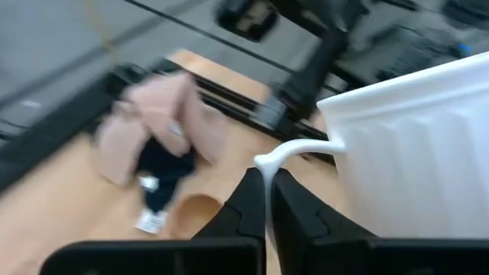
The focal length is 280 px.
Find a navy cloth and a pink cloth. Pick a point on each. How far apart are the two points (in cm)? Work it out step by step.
Navy cloth: pixel (168, 167), depth ≈ 52.8 cm
Pink cloth: pixel (163, 111), depth ≈ 48.3 cm
Offset across the image ≈ 10.1 cm
Depth offset = 52.8 - 48.3 = 4.5 cm
Distance = sqrt(offset across the image^2 + depth offset^2) = sqrt(10.1^2 + 4.5^2) = 11.1 cm
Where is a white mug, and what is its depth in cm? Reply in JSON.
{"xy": [422, 127], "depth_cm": 11.0}
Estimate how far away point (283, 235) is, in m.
0.080
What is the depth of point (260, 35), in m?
0.271
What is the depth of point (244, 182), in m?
0.092
